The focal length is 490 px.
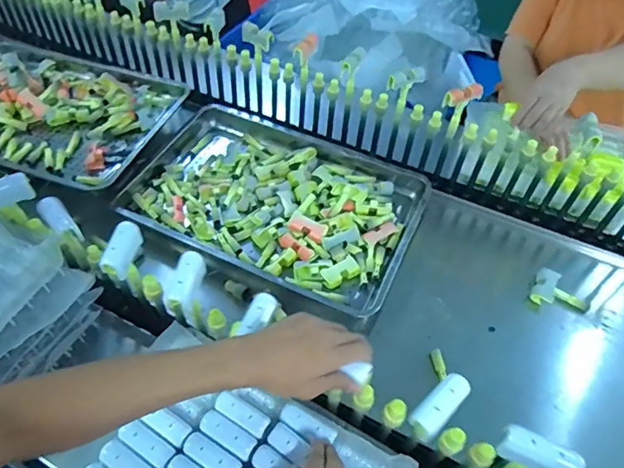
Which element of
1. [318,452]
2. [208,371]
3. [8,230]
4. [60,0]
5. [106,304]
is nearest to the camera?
[208,371]

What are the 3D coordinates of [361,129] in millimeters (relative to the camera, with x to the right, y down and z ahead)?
(109, -239, 1112)

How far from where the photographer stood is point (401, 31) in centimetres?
133.6

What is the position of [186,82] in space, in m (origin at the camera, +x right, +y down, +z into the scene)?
(-0.318, -0.379, 1.204)

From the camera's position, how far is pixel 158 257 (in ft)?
3.152

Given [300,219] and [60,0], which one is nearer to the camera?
[300,219]

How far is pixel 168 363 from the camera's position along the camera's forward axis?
1.633ft

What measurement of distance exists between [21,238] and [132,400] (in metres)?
0.399

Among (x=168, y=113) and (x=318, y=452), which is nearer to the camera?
(x=318, y=452)

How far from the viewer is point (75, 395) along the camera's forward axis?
0.453 m

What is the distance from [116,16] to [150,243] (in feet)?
2.087

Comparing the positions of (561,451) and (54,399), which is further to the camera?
(561,451)

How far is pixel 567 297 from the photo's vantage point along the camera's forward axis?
0.928 metres

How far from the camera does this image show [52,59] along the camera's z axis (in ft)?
4.077

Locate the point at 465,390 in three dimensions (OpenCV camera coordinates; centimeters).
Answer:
(17.1, 17.6, 55.5)

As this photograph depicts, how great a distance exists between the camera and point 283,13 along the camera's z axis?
1.390 metres

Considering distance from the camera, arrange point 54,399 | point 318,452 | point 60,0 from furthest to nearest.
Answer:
point 60,0, point 318,452, point 54,399

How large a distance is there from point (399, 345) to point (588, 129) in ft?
1.656

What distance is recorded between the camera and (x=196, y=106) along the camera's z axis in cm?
119.8

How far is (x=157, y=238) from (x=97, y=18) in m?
0.673

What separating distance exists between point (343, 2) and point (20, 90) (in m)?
0.864

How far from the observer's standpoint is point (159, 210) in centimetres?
101.0

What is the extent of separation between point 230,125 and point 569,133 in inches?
30.12
